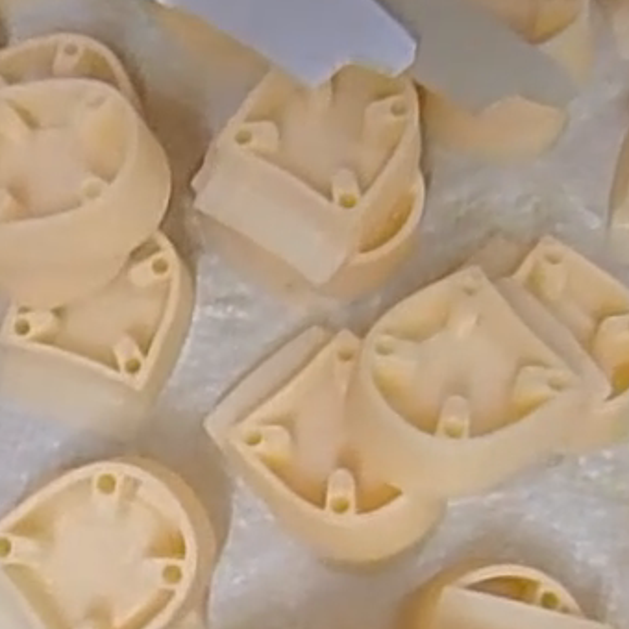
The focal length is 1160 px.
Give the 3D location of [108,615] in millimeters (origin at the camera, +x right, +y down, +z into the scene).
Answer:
(-52, 76, 295)

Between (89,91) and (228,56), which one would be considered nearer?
(89,91)

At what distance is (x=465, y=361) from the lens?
0.977 feet

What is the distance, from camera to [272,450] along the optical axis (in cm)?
30.1

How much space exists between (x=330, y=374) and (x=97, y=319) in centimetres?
7.6

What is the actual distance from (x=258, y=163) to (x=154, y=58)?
0.09 m

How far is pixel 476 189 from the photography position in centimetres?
36.9

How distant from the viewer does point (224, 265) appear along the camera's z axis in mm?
355

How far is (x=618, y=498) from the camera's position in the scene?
334 mm

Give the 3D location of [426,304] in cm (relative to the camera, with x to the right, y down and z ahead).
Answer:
(2.9, -0.3, 29.6)

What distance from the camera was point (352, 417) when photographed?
0.30 meters

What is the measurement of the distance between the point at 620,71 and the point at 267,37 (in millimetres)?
138

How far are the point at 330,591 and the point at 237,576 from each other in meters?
0.03

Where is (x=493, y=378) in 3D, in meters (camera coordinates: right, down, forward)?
(0.045, 0.016, 0.295)

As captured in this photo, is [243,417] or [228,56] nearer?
[243,417]

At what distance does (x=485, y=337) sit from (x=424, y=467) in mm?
37

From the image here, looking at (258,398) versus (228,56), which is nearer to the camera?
(258,398)

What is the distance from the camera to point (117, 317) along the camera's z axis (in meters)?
0.34

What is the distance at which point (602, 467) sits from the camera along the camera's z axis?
1.111 feet
